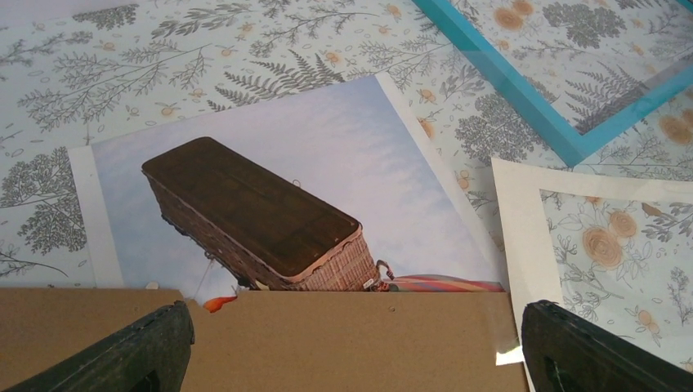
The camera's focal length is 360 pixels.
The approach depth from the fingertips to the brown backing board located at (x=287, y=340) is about 4.2 inches.
